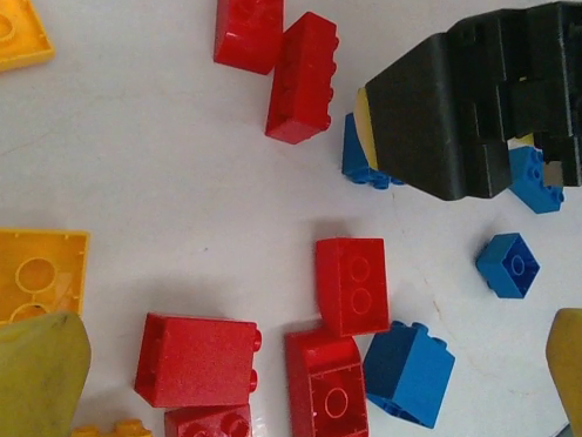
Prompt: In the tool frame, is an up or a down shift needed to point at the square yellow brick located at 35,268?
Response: It's down in the gripper's frame.

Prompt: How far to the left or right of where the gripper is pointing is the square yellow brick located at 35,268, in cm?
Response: 10.0 centimetres to the left.

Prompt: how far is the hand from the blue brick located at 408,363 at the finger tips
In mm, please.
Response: That's about 159 millimetres.

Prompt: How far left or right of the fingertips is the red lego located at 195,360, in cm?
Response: It comes to 4.6 centimetres to the left.

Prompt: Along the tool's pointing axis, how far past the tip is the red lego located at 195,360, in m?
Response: 0.057 metres ahead.

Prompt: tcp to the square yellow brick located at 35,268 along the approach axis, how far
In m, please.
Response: About 0.062 metres, forward only.

